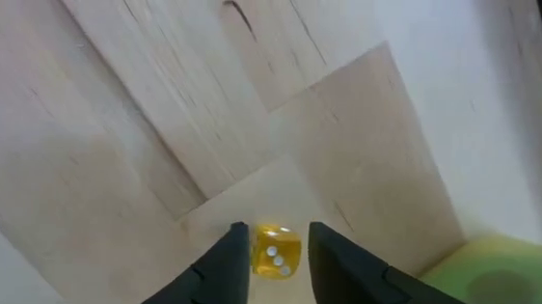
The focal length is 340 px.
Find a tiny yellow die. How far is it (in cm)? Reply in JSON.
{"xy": [277, 242], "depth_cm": 11.1}
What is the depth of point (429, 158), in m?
0.119
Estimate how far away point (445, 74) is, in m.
0.112
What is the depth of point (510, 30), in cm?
11.2
